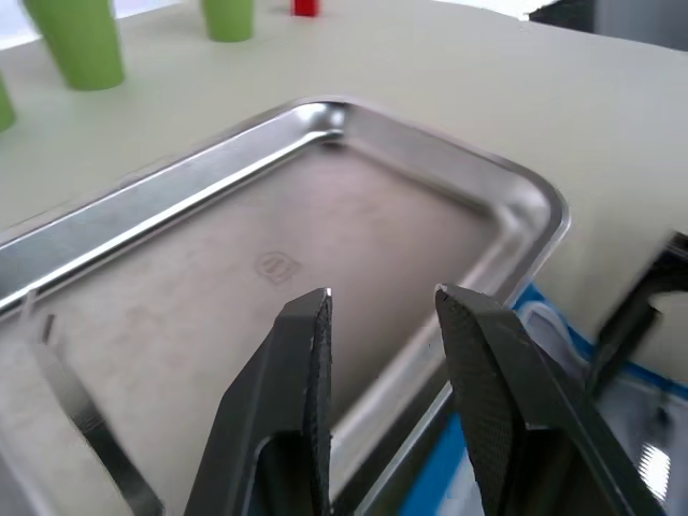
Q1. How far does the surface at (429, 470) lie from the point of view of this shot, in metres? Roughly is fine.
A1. approximately 0.14 metres

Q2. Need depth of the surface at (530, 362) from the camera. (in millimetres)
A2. approximately 66 millimetres

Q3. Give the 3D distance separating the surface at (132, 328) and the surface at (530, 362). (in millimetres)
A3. approximately 194 millimetres

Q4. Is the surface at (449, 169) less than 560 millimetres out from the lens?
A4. yes

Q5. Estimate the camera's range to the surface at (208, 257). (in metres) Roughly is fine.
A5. approximately 0.24 metres

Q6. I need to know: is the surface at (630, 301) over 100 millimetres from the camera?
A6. yes

